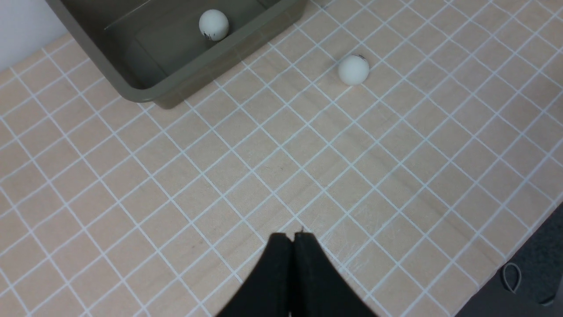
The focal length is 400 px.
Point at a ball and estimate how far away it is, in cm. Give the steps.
Location: (354, 66)
Opposite edges: (342, 81), (365, 58)
Apparent size = sqrt((365 - 342)^2 + (81 - 58)^2) = 33 px
Actual size: about 3.9 cm
Distance = focal length * actual size / apparent size = 400 * 3.9 / 33 = 47.3 cm
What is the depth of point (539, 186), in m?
0.48
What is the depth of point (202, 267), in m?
0.45
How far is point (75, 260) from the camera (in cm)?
45.4
